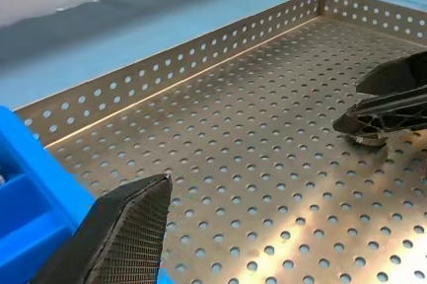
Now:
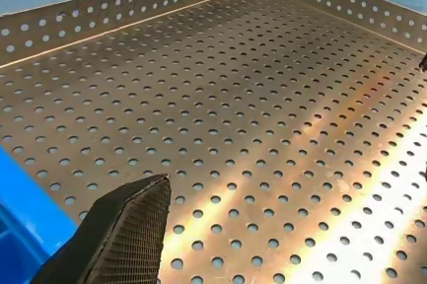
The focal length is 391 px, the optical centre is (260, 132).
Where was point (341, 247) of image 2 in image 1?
out of view
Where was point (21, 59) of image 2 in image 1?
[111, 114]
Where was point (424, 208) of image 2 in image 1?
out of view
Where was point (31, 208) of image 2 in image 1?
hidden
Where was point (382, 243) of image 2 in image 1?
out of view
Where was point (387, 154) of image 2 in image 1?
out of view
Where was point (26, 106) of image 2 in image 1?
[119, 161]
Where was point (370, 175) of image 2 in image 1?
out of view
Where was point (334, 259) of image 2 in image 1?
out of view
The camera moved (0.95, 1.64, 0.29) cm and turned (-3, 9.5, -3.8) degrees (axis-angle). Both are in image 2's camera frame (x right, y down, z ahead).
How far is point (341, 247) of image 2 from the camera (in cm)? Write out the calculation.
Same point in image 1: out of view, so can't triangulate
Depth ≈ 22.3 cm
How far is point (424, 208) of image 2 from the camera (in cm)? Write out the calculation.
Same point in image 1: out of view, so can't triangulate
Depth ≈ 25.5 cm
